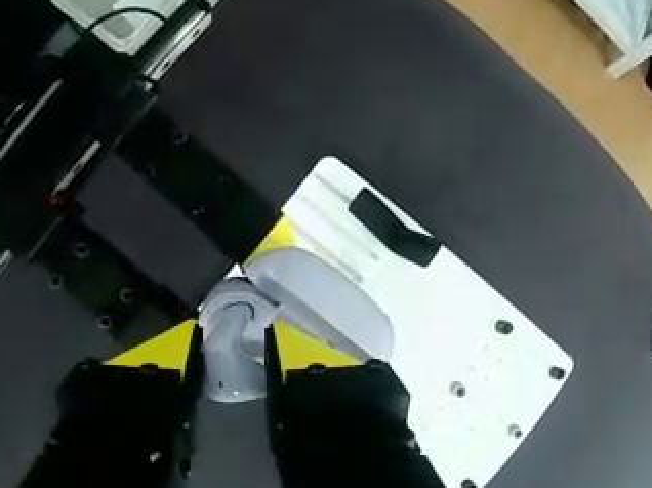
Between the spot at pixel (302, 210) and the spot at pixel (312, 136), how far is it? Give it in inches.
2.3 inches

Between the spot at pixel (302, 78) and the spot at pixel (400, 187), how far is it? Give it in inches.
4.5 inches

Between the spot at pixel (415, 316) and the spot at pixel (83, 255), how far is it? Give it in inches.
10.1 inches

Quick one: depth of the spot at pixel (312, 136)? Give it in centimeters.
32.4 centimeters

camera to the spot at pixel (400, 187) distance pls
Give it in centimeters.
33.2 centimeters

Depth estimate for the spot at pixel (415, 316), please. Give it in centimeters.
32.4 centimeters

